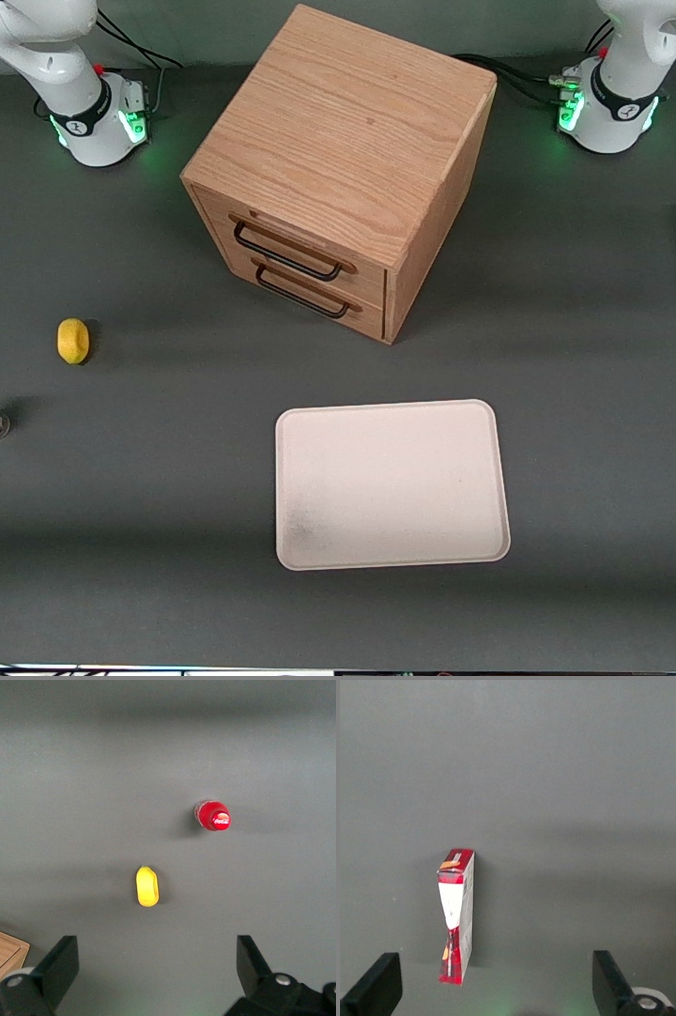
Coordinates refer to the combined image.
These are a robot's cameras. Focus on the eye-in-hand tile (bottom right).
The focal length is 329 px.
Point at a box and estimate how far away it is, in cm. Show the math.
Position in the image: (456, 915)
Edge pixels: (452, 984), (456, 848)
Span in pixels = √((456 − 452)² + (984 − 848)²) = 136 px
Physical span ≈ 22.9 cm
Depth = focal length × physical span / span in pixels = 329 × 22.9 / 136 = 55.4 cm
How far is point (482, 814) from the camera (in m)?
0.560
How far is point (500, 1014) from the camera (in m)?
0.692
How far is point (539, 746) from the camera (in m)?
0.519
